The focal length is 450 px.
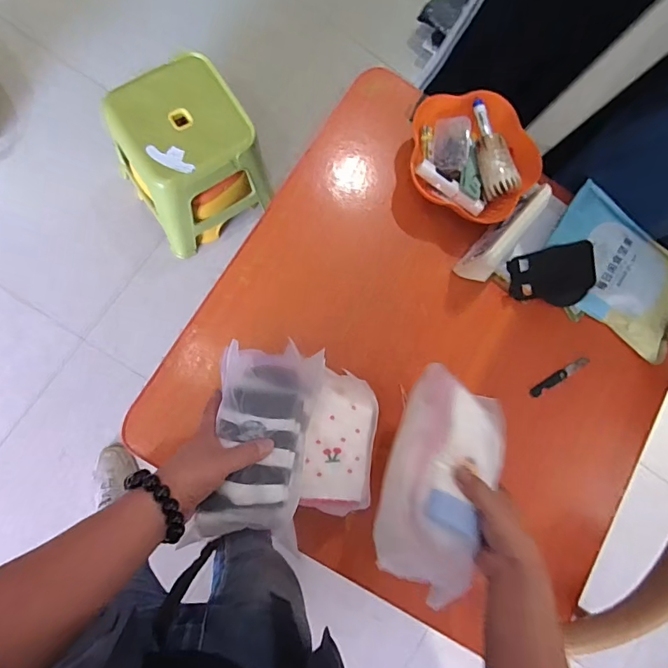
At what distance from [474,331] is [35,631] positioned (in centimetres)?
57.6

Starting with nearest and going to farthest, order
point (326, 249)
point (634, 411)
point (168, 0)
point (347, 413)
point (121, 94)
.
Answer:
1. point (347, 413)
2. point (326, 249)
3. point (634, 411)
4. point (121, 94)
5. point (168, 0)

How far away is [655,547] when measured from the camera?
66.0 cm

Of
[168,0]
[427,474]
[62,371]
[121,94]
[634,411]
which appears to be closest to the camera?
[427,474]

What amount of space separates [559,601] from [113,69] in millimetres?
1604

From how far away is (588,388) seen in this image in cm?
67.4

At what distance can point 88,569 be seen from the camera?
1.086ft

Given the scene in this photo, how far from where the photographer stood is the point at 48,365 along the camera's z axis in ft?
3.656

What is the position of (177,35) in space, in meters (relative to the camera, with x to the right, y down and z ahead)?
(-0.464, -0.887, 1.338)

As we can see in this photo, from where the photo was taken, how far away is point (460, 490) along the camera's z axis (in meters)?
0.467

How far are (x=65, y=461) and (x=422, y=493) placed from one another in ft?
3.376

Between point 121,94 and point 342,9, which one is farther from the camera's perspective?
point 342,9

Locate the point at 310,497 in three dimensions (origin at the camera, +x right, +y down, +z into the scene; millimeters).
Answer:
(-26, 181, 499)

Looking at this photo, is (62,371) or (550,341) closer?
(550,341)

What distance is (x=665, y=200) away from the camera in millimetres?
631

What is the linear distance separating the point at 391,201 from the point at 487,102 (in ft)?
0.642

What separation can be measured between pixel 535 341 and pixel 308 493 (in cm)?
41.0

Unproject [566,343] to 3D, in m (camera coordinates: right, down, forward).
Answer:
(0.349, 0.015, 0.676)

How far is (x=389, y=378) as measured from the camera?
24.72 inches

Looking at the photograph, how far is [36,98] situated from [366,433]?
129.8 cm

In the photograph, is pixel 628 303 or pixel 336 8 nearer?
pixel 628 303

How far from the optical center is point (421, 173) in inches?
24.83

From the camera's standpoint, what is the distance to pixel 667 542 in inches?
26.12
